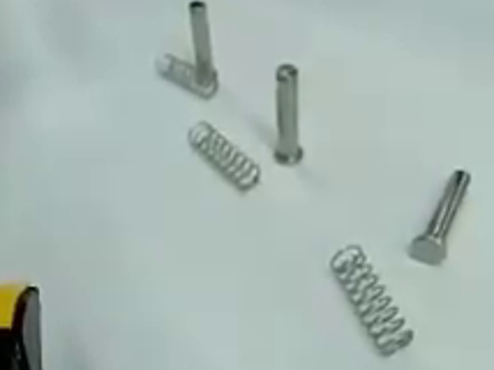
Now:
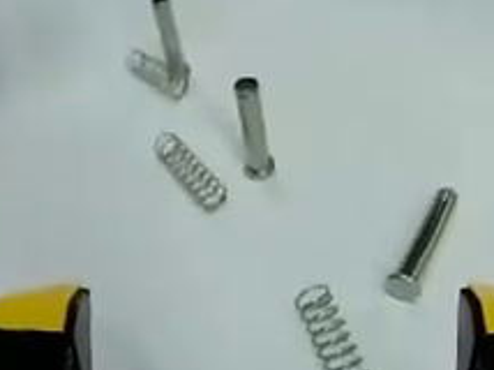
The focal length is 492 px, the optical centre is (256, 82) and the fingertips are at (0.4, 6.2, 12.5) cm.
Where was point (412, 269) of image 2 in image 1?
[436, 233]
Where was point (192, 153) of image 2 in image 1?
[226, 140]
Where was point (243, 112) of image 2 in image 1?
[280, 96]
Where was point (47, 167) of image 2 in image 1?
[78, 153]
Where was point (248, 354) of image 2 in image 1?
[286, 311]
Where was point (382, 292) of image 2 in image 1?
[409, 256]
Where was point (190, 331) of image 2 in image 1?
[229, 293]
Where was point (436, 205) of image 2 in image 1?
[453, 183]
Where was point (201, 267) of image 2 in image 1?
[237, 238]
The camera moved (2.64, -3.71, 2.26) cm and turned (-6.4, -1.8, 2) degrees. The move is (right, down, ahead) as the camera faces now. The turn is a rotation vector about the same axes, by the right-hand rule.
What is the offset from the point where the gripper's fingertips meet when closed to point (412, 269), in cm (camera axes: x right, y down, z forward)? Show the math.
In image 1: (436, 233)
Lens distortion: large, but it mostly cancels out here
With the camera's turn undone = (436, 233) rotated by (6.4, 1.8, -2) degrees = (453, 170)
Disparity in y = 170 − 269 = -99 px
Pixels from centre = 170 − 82 = 88 px
Depth = (focal length × move down − pixels from centre × move ahead) ÷ disparity = (492 × (-3.71) − 88 × 2.26) ÷ (-99) = (-1825.32 − 198.88) ÷ (-99) = -2024.2 ÷ (-99) = 20.4 cm
Right of the camera ≈ 7.1 cm
Down from the camera ≈ 8.5 cm
From the fingertips = (right, down, depth) − fingertips = (7.1, 8.5, 20.4) − (0.4, 6.2, 12.5) = (6.7, 2.3, 7.9) cm
Would the fingertips close on that exact spot? no
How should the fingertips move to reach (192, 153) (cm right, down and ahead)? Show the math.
In image 1: (226, 140)
Lens distortion: small
With the camera's turn undone = (226, 140) rotated by (6.4, 1.8, -2) degrees = (243, 85)
Disparity in y = 85 − 153 = -68 px
Pixels from centre = 85 − 82 = 3 px
Depth = (focal length × move down − pixels from centre × move ahead) ÷ disparity = (492 × (-3.71) − 3 × 2.26) ÷ (-68) = (-1825.32 − 6.78) ÷ (-68) = -1832.1 ÷ (-68) = 26.9 cm
Right of the camera = (x − centre x) × depth ÷ focal length = (192 − 256) × 26.9 ÷ 492 = -3.5 cm
Down from the camera = (y − centre y) × depth ÷ focal length = (153 − 82) × 26.9 ÷ 492 = 3.9 cm
From the fingertips = (right, down, depth) − fingertips = (-3.5, 3.9, 26.9) − (0.4, 6.2, 12.5) = (-3.9, -2.3, 14.4) cm
Would the fingertips close on that exact spot? no
